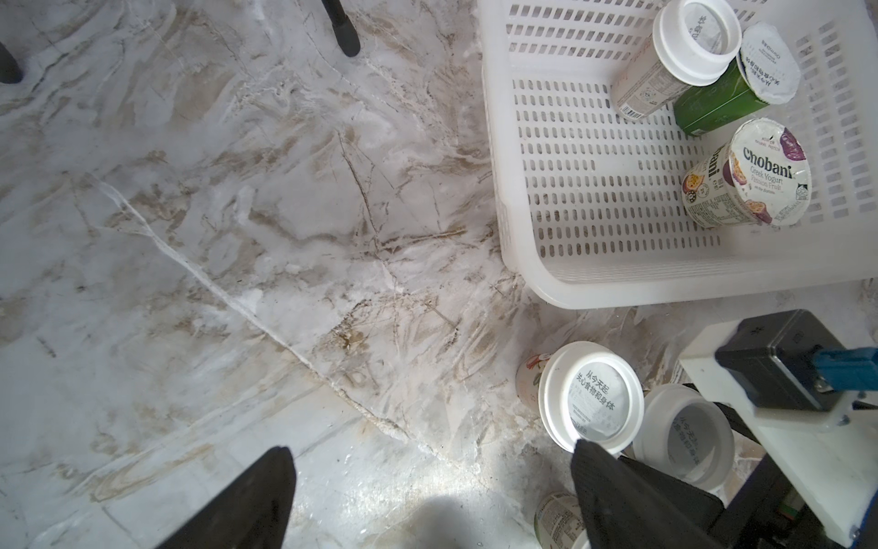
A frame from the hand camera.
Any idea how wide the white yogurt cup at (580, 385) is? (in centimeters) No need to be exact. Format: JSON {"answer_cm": 7}
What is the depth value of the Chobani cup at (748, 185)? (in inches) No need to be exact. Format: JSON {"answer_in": 10}
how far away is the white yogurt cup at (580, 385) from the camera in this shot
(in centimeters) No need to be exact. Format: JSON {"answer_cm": 21}
